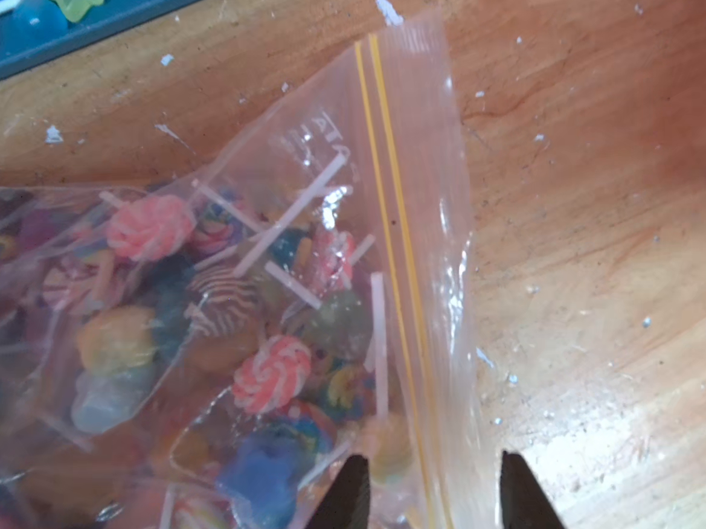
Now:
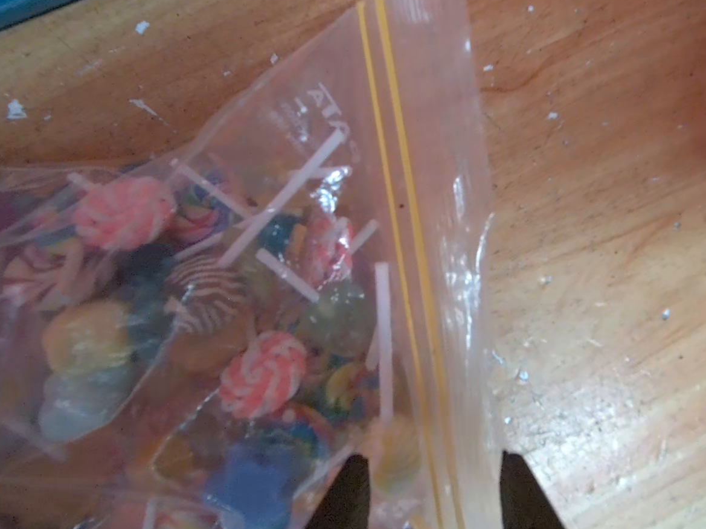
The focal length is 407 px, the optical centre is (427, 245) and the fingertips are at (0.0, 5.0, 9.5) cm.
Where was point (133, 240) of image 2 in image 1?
[158, 251]
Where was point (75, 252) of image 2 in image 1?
[107, 263]
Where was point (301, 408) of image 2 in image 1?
[305, 405]
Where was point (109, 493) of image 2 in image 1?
[132, 481]
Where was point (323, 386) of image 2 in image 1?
[325, 385]
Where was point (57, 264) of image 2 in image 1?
[91, 273]
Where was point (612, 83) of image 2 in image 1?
[595, 107]
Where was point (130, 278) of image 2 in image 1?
[154, 286]
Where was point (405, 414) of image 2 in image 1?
[399, 412]
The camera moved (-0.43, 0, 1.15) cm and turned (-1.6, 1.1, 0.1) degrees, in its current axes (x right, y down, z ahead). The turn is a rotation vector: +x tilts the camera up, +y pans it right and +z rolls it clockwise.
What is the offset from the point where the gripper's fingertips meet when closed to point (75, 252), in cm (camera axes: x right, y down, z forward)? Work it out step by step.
In image 1: (107, 263)
Lens distortion: small, but non-square pixels can throw off triangulation
Estimated depth ≈ 11.3 cm
Right of the camera = (x − centre x) × depth / focal length = (75 − 427) × 11.3 / 407 = -9.8 cm
Down from the camera = (y − centre y) × depth / focal length = (252 − 245) × 11.3 / 407 = 0.2 cm
Offset = (right, down, depth) − fingertips = (-9.8, 0.2, 11.3) − (0.0, 5.0, 9.5) = (-9.8, -4.8, 1.8) cm
Would closing now pinch that exact spot? no
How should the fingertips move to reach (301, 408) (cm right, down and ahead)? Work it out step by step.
In image 1: (305, 405)
Lens distortion: small
Without the rotation = (305, 405) rotated by (1.6, -1.1, -0.1) degrees = (298, 393)
Shift in y = 393 − 408 = -15 px
Pixels from centre = 393 − 245 = 148 px
Depth = (focal length × move down − pixels from centre × move ahead) / shift = (407 × 0 − 148 × 1.15) / (-15) = (0 − 170.2) / (-15) = -170.2 / (-15) = 11.3 cm
Right of the camera ≈ -3.5 cm
Down from the camera ≈ 4.3 cm
Offset = (right, down, depth) − fingertips = (-3.5, 4.3, 11.3) − (0.0, 5.0, 9.5) = (-3.5, -0.7, 1.8) cm
Would closing now pinch that exact spot? no
